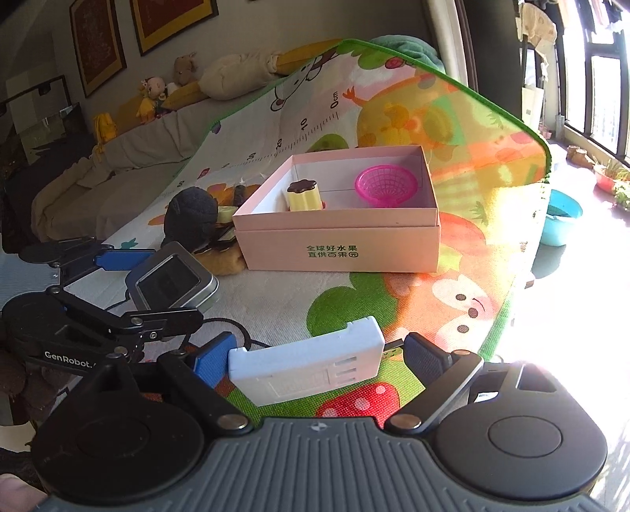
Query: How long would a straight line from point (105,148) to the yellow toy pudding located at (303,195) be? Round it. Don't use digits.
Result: two hundred nineteen centimetres
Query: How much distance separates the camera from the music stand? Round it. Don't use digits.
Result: can't see any music stand
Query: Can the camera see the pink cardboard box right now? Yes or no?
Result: yes
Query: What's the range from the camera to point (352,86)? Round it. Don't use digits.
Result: fifty-three centimetres
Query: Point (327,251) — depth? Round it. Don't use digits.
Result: twenty-eight centimetres
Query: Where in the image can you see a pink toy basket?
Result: (386,185)
